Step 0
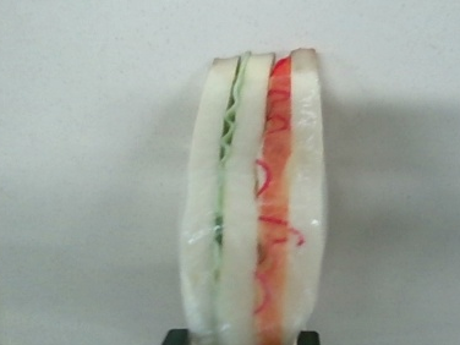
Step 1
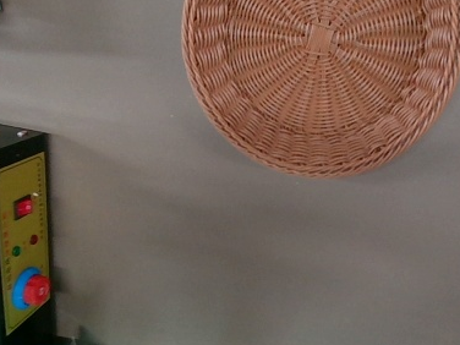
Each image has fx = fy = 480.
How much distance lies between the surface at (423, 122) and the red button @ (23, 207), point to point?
That's roughly 49.5 centimetres.

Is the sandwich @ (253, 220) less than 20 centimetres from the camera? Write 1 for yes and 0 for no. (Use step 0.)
1

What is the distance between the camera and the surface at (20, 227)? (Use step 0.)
The surface at (20, 227) sits about 24.6 centimetres away.

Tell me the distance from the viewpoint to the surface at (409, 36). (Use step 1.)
Roughly 50.2 centimetres from the viewpoint.

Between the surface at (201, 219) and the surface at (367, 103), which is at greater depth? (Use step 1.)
The surface at (201, 219) sits farther back.

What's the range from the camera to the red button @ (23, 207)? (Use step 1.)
Around 62.9 centimetres.

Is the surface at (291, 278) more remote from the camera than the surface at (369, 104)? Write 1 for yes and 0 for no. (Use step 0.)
0

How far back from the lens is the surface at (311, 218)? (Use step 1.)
About 60.4 centimetres from the camera.

